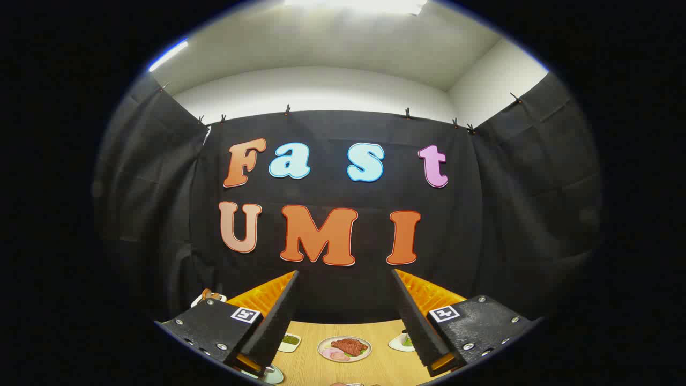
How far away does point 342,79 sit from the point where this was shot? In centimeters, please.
It's 119.6 centimeters away.

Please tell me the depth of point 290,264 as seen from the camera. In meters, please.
It's 0.761 meters away.

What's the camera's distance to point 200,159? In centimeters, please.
84.7 centimeters.

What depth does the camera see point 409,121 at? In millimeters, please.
The camera is 939 millimeters from point 409,121.

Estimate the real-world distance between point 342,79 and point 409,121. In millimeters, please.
Approximately 829 millimeters.

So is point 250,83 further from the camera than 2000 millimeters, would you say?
no

